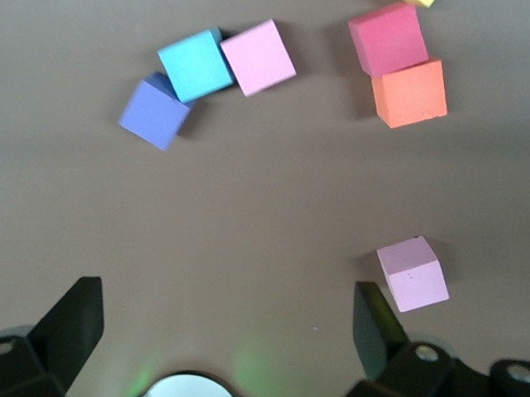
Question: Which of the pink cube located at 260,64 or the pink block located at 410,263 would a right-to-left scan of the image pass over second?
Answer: The pink cube

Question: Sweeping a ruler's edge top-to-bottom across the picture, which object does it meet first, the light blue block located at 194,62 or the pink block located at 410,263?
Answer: The light blue block

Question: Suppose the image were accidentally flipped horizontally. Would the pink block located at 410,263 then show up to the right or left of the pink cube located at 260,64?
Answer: Left

